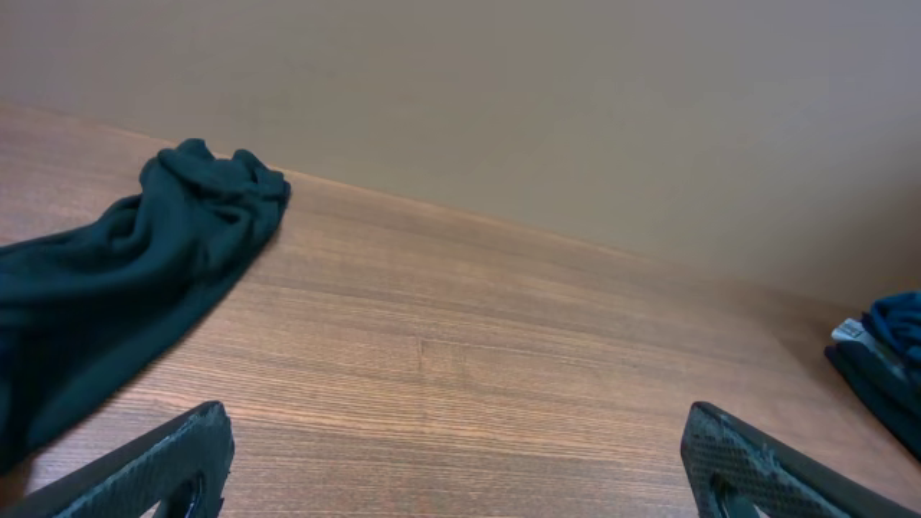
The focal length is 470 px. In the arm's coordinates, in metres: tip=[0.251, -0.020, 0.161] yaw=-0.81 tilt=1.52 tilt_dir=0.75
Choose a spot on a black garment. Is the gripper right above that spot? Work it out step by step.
Black garment: pixel (110, 285)
Going straight down, the gripper lands: below the image
Offset right in the image ≈ -0.176 m
Offset up in the image ≈ 0.165 m
Image right, in the arm's axes = (cos(yaw), sin(yaw)) = (cos(-0.81), sin(-0.81)) = (0.689, -0.724)
Image up, in the arm's axes = (-sin(yaw), cos(yaw)) = (0.724, 0.689)
Move = offset right * image right + offset up * image up = -0.176 * (0.689, -0.724) + 0.165 * (0.724, 0.689) = (-0.002, 0.241) m
Goal = tip + move = (0.251, -0.020) + (-0.002, 0.241) = (0.249, 0.221) m
Length of the move = sqrt((-0.002)^2 + 0.241^2) = 0.241 m
Lined up (within 0.02 m)? 0.241 >= 0.02, so no
